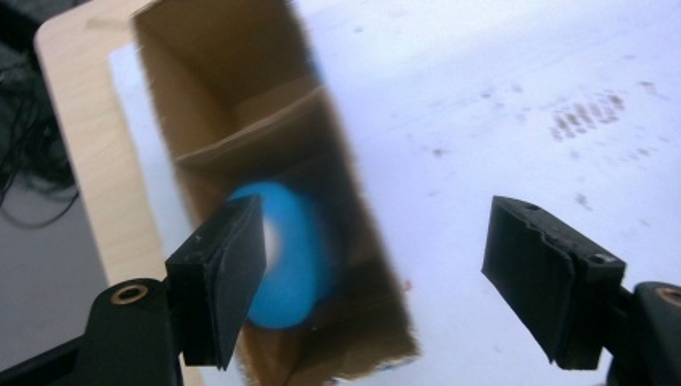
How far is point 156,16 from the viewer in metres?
0.217

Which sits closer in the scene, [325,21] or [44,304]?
[325,21]

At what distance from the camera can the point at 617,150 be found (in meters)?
0.334

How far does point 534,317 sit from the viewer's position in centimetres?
7.8

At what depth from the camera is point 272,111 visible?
36.7 cm

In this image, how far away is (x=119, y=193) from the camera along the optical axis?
39.9 cm

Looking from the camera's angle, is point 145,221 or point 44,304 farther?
point 44,304

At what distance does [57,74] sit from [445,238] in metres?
0.493

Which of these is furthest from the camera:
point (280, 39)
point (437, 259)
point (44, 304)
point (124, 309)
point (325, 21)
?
point (44, 304)

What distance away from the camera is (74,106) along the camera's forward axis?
415mm

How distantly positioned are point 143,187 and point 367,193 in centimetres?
25.5

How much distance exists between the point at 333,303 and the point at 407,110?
20.7cm

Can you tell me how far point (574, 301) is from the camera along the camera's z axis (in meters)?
0.066

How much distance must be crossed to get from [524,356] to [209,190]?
12.45 inches

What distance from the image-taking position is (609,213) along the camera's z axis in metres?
0.330

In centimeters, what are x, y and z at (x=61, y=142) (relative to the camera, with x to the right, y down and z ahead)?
(-90.2, -16.5, 111.7)

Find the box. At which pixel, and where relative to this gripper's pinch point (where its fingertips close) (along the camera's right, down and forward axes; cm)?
(241, 103), offset (-11.5, -10.2, 25.6)

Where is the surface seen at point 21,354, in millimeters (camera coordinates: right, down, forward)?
(-1025, 517, 1116)
